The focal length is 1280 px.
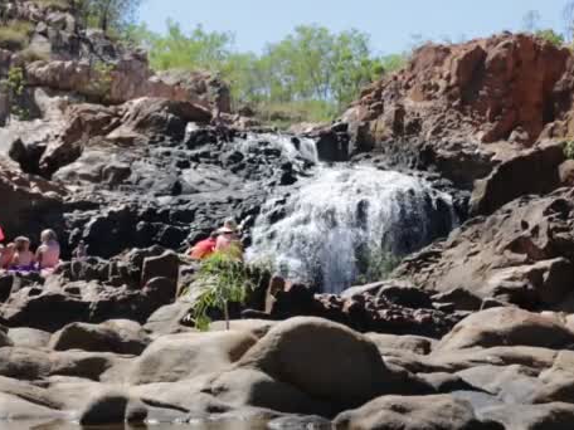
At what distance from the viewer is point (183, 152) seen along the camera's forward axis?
4099 cm

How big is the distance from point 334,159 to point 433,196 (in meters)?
8.32

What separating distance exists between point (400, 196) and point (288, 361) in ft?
79.2

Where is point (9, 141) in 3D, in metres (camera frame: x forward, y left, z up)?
(45.81, 9.94, 2.64)

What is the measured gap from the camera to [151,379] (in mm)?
12921

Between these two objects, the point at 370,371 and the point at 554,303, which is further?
the point at 554,303

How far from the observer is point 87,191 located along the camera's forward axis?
122ft

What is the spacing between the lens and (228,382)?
1206cm

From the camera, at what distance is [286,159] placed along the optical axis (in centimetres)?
4191

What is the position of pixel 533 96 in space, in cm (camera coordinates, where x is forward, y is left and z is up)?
(4220, -808, 390)

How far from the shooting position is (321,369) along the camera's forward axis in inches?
480

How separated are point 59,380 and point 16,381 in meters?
0.54

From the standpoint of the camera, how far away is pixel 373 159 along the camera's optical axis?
43291 mm

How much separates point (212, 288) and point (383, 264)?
15.1m

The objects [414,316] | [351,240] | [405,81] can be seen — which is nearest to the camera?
[414,316]

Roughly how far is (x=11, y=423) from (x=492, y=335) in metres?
6.13

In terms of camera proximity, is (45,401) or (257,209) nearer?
(45,401)

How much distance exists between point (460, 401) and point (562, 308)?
10.9m

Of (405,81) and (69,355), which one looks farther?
(405,81)

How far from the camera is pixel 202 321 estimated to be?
16.0m

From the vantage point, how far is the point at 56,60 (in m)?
58.7

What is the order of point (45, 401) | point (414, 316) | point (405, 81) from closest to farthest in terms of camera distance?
point (45, 401) → point (414, 316) → point (405, 81)

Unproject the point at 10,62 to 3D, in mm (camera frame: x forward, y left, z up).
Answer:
(57315, 12381, 6854)
